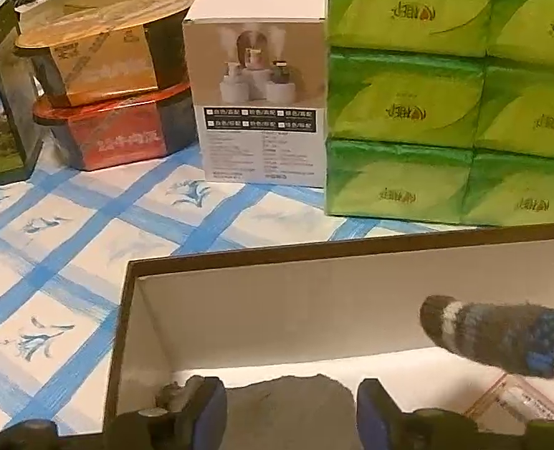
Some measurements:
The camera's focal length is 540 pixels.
1. How much distance separates the camera from pixel (28,150)? Spell it out.
Six hundred thirteen millimetres
2. Next, the distance between pixel (184,140) and pixel (28,150). Spell it out.
Two hundred three millimetres
3. How far into the scene is pixel (184,140), counting from the camera? Spell it out.
Six hundred nine millimetres
